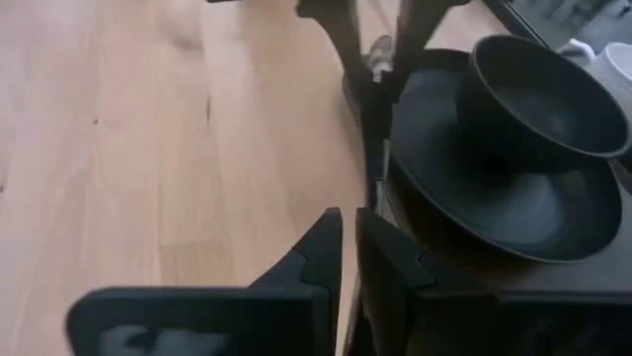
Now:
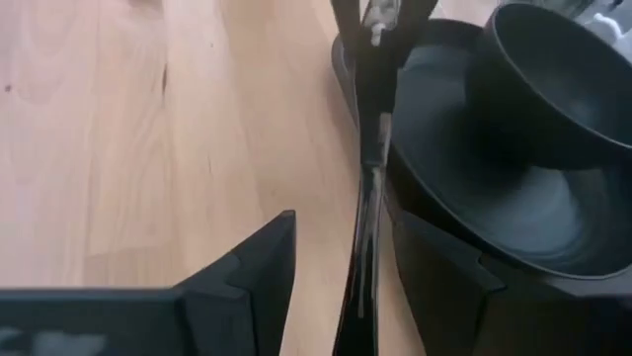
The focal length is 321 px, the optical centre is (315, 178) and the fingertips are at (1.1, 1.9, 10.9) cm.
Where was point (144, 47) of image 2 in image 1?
[192, 84]
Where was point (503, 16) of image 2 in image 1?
[483, 50]
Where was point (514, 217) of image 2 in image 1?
[506, 215]
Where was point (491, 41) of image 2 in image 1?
[473, 72]
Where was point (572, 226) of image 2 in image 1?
[556, 222]
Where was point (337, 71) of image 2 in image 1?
[347, 100]
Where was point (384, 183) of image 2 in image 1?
[388, 192]
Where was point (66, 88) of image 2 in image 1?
[136, 119]
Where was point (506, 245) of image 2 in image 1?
[498, 239]
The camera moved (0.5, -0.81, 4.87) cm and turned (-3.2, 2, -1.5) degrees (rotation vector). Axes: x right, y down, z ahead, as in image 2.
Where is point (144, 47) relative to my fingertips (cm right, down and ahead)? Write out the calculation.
In image 1: (192, 84)
Lens distortion: small
Without the rotation = (192, 84) rotated by (3.2, -2, 1.5) degrees = (179, 59)
Parallax in x = 179 - 144 = 35 px
Pixels from centre = 179 - 315 = -136 px
Depth = (focal length × move right - pixels from centre × move ahead) / parallax = (321 × 0.5 - (-136) × 4.87) / 35 = (160.5 - (-662.32)) / 35 = 822.82 / 35 = 23.5 cm
Right of the camera ≈ -12.7 cm
Down from the camera ≈ -9.7 cm
Offset = (right, down, depth) - fingertips = (-12.7, -9.7, 23.5) - (1.1, 1.9, 10.9) = (-13.8, -11.6, 12.6) cm
Between the fingers? no
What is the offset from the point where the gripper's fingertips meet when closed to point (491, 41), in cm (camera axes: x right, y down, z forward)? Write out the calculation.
In image 1: (473, 72)
Lens distortion: small
Without the rotation = (473, 72) rotated by (3.2, -2, 1.5) degrees = (465, 58)
Parallax in x = 465 - 491 = -26 px
Pixels from centre = 465 - 315 = 150 px
Depth = (focal length × move right - pixels from centre × move ahead) / parallax = (321 × 0.5 - 150 × 4.87) / (-26) = (160.5 - 730.5) / (-26) = -570 / (-26) = 21.9 cm
Right of the camera ≈ 12.1 cm
Down from the camera ≈ -9.5 cm
Offset = (right, down, depth) - fingertips = (12.1, -9.5, 21.9) - (1.1, 1.9, 10.9) = (11.0, -11.4, 11.0) cm
Between the fingers? no
